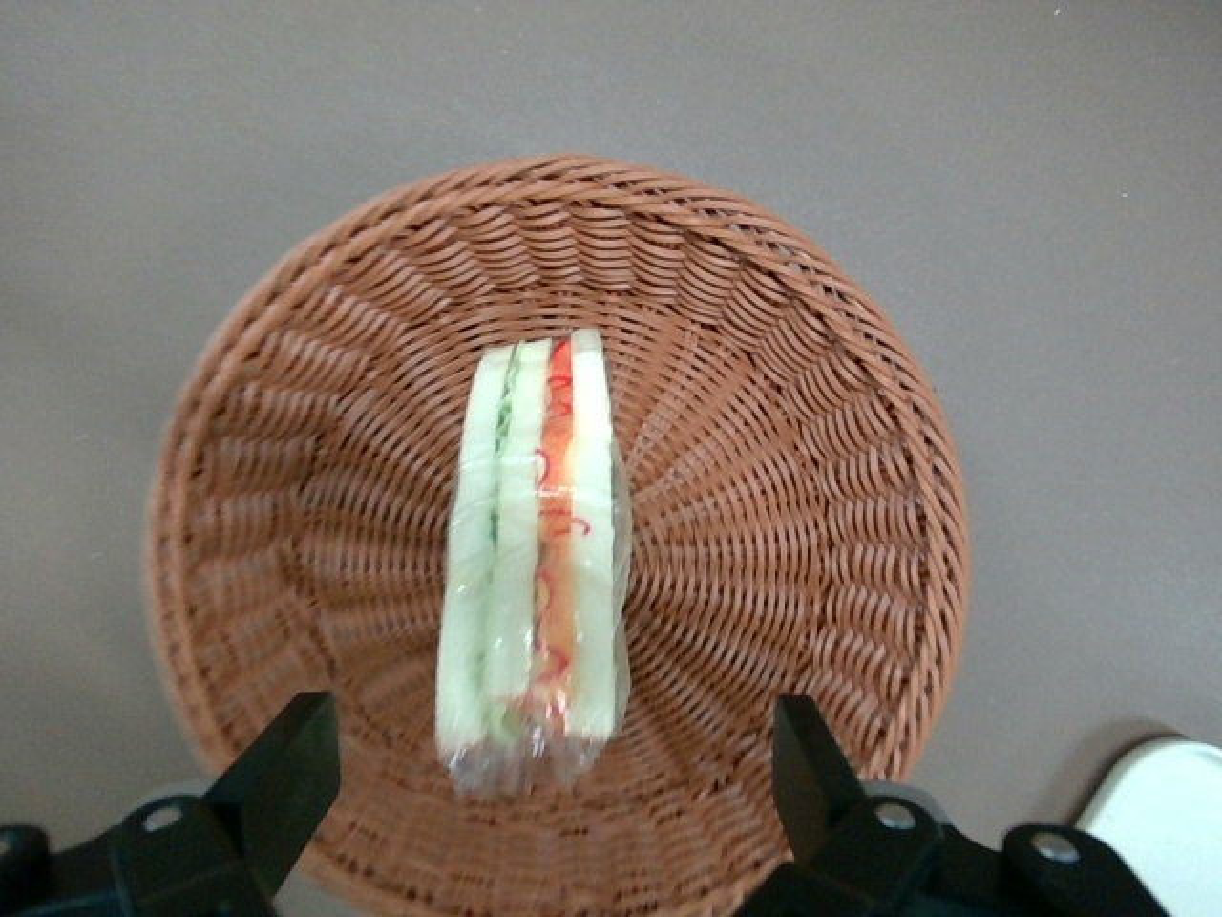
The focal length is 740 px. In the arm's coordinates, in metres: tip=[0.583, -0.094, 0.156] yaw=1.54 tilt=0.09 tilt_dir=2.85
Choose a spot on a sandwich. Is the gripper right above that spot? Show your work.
Sandwich: pixel (531, 566)
Where the gripper would land: (566, 657)
Offset right in the image ≈ -0.010 m
Offset up in the image ≈ 0.021 m
Image right, in the arm's axes = (cos(yaw), sin(yaw)) = (cos(1.54), sin(1.54)) = (0.031, 1.000)
Image up, in the arm's axes = (-sin(yaw), cos(yaw)) = (-1.000, 0.031)
Move = offset right × image right + offset up × image up = -0.010 × (0.031, 1.000) + 0.021 × (-1.000, 0.031) = (-0.021, -0.009) m
New position = tip + move = (0.583, -0.094) + (-0.021, -0.009) = (0.562, -0.103) m
Distance to move = √((-0.021)² + (-0.009)²) = 0.023 m
Lined up (within 0.02 m)? 0.023 ≥ 0.02, so no
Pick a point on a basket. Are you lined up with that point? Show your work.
Basket: pixel (802, 440)
Where the gripper would land: (566, 657)
Offset right in the image ≈ 0.094 m
Offset up in the image ≈ 0.051 m
Image right, in the arm's axes = (cos(yaw), sin(yaw)) = (cos(1.54), sin(1.54)) = (0.031, 1.000)
Image up, in the arm's axes = (-sin(yaw), cos(yaw)) = (-1.000, 0.031)
Move = offset right × image right + offset up × image up = 0.094 × (0.031, 1.000) + 0.051 × (-1.000, 0.031) = (-0.048, 0.096) m
New position = tip + move = (0.583, -0.094) + (-0.048, 0.096) = (0.535, 0.002) m
Distance to move = √((-0.048)² + 0.096²) = 0.107 m
Lined up (within 0.02 m)? 0.107 ≥ 0.02, so no
